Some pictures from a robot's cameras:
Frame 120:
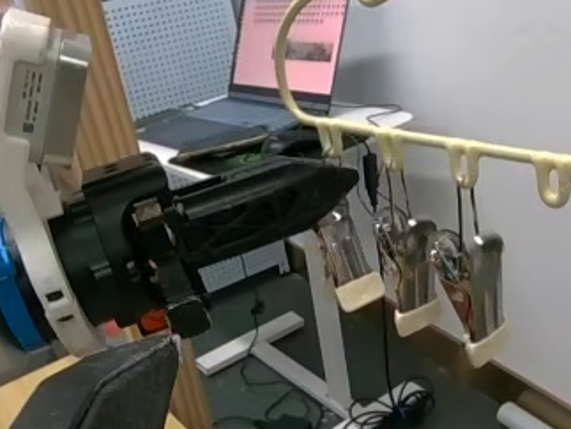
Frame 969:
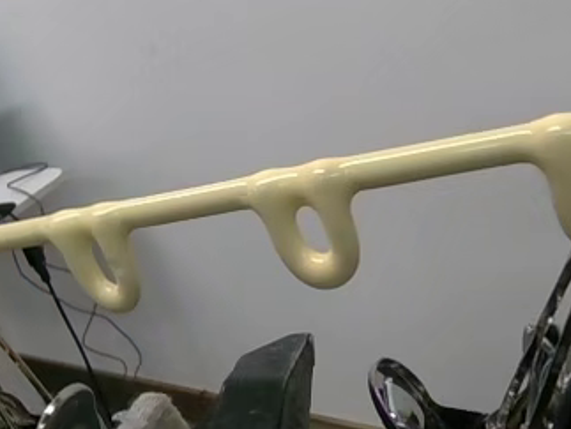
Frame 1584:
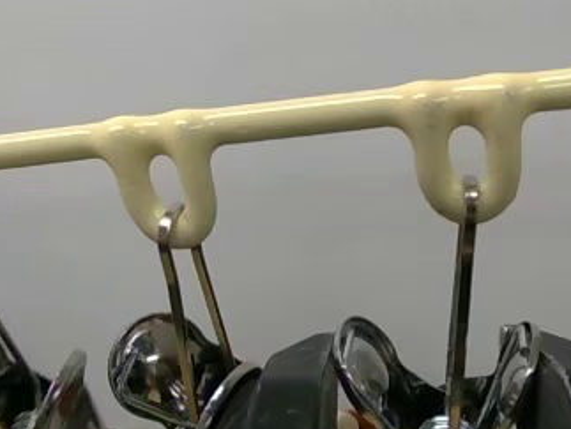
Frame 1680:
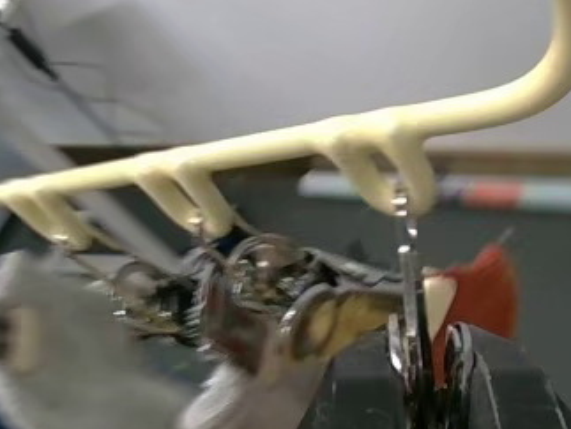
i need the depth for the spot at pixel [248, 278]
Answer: It's 4.8 in away.
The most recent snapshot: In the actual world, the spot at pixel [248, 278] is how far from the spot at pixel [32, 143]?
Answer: Close to 43.5 in.
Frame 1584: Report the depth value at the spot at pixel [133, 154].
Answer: It's roughly 4.3 in from the lens.
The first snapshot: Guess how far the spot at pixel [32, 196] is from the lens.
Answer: 9.3 in, roughly.
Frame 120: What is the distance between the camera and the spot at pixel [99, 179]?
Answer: Roughly 10.2 in from the viewpoint.
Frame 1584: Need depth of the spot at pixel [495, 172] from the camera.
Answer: The spot at pixel [495, 172] sits about 3.9 in away.
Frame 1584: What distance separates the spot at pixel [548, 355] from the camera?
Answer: The camera is 3.3 in from the spot at pixel [548, 355].
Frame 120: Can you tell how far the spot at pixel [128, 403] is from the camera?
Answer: Around 3.3 in.
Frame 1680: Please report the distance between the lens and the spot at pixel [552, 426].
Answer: Its depth is about 2.7 in.
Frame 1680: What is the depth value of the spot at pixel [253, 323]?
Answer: The depth is 4.8 in.
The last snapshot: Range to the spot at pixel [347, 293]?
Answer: About 4.8 in from the camera.
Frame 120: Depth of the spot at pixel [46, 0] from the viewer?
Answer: The spot at pixel [46, 0] sits about 18.4 in away.
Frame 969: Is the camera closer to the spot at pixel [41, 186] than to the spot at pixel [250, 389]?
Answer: No
